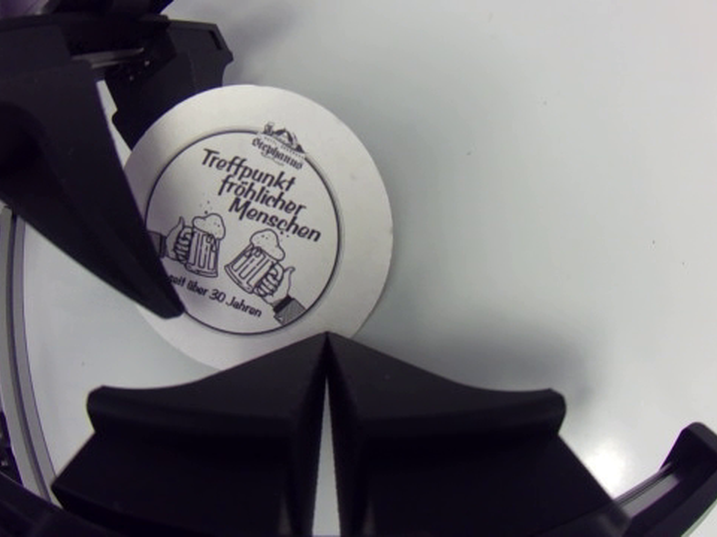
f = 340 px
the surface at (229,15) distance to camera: 194 millimetres.
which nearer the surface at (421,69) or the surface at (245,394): The surface at (245,394).
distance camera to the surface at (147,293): 82 millimetres.
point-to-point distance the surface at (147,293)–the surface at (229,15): 234 millimetres.
